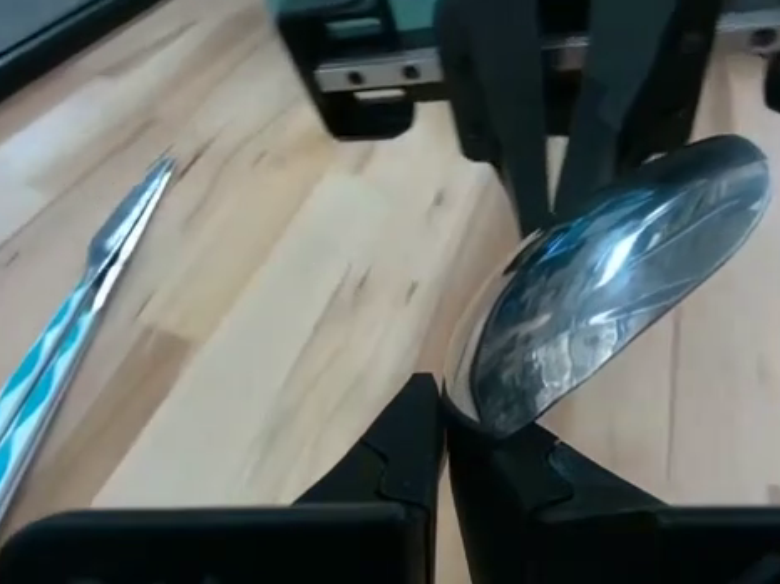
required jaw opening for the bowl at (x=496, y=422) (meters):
0.020
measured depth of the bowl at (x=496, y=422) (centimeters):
7.7
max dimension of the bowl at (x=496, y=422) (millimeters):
62
